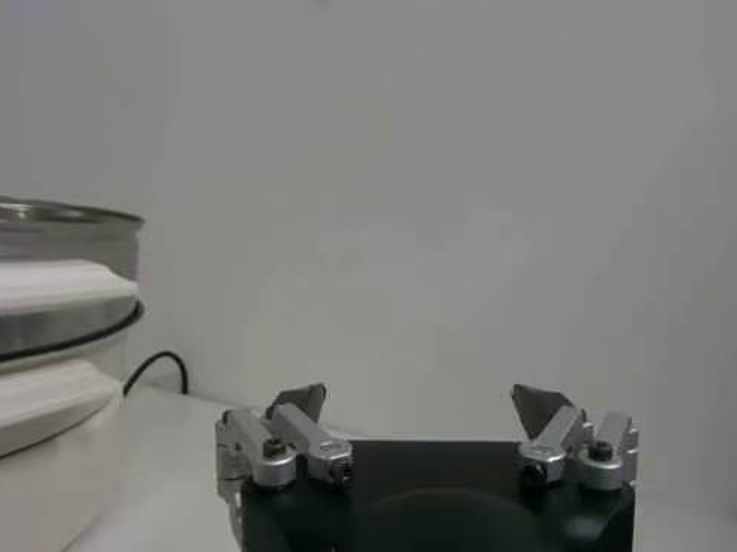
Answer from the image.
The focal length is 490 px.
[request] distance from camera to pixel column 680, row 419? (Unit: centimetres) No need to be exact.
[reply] 45
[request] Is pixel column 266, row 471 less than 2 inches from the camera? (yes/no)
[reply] No.
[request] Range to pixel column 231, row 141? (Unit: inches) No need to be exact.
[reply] 23
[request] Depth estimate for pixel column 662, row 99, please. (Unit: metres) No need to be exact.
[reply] 0.43
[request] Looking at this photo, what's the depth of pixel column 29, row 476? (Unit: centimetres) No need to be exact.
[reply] 29
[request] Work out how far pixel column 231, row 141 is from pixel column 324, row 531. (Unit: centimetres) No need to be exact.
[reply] 52
